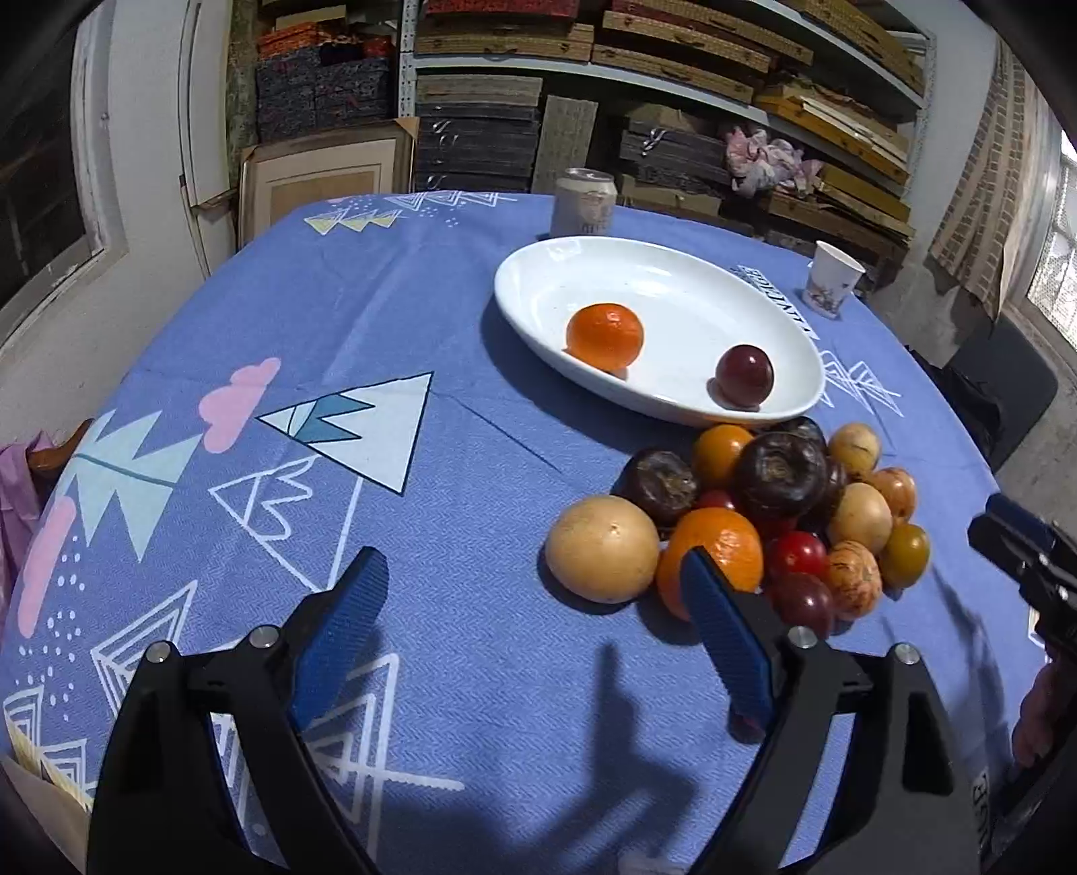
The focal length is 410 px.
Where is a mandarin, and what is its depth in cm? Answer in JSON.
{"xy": [604, 334], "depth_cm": 22.2}
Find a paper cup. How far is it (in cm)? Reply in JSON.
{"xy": [832, 276], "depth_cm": 37.4}
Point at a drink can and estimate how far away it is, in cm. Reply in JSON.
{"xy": [584, 202], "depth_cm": 36.4}
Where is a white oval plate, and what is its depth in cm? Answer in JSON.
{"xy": [539, 283], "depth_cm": 31.8}
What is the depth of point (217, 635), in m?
0.12
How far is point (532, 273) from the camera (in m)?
0.31
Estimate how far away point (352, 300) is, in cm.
30.5
